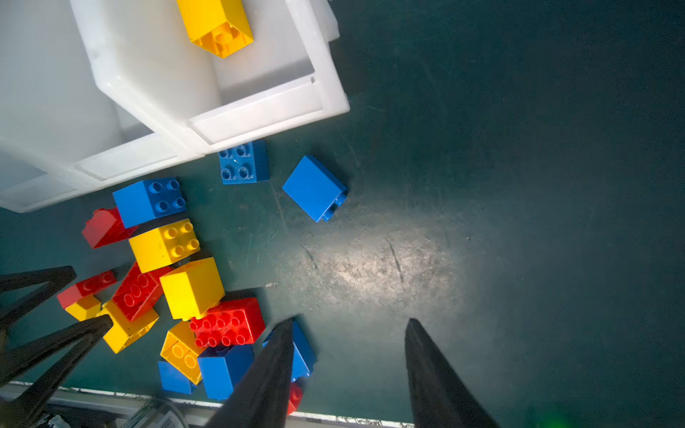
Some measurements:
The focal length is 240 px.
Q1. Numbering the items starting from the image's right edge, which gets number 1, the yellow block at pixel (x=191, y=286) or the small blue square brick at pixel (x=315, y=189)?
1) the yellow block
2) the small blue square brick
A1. 2

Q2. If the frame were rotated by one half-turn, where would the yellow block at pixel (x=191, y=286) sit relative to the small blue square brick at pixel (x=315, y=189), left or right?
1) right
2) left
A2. 1

